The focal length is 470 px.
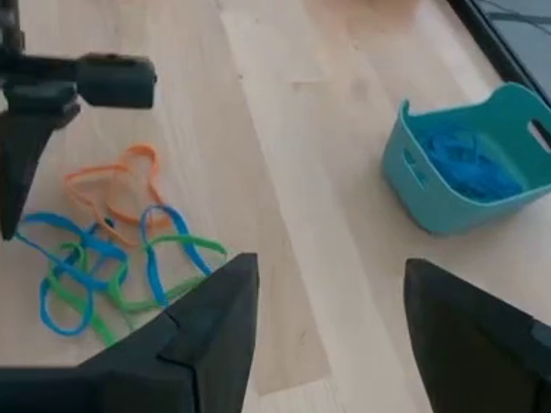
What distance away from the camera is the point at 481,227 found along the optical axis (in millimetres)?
374

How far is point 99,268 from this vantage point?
0.284 meters

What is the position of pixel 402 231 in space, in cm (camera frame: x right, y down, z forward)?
(9.8, 1.9, 35.3)

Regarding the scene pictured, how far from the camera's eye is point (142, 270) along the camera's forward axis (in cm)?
29.0

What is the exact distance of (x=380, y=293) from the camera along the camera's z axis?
1.048 feet

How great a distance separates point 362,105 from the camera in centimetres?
42.0

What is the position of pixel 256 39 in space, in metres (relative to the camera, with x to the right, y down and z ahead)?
(-0.018, -0.158, 0.435)

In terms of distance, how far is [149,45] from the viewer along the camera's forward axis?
1.306 feet

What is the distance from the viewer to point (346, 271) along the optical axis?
32.2 cm

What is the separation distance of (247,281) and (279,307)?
0.215 meters

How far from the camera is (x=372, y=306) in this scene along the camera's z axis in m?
0.312

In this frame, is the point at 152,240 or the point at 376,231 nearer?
the point at 152,240

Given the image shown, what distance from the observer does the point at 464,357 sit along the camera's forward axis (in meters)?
0.076

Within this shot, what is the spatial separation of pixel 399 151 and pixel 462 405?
284mm

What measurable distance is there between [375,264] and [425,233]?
0.185 feet

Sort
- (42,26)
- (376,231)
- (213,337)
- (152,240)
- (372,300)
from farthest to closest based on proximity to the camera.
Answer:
(42,26) > (376,231) > (372,300) > (152,240) > (213,337)

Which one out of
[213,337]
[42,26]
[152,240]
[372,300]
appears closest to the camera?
[213,337]

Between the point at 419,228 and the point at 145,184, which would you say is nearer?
the point at 145,184

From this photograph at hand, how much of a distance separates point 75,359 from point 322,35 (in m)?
0.365

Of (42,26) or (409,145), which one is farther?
(42,26)

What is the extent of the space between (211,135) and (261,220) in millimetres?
82

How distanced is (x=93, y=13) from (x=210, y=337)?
414 mm

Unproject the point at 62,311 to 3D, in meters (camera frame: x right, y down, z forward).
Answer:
(-0.119, 0.059, 0.266)
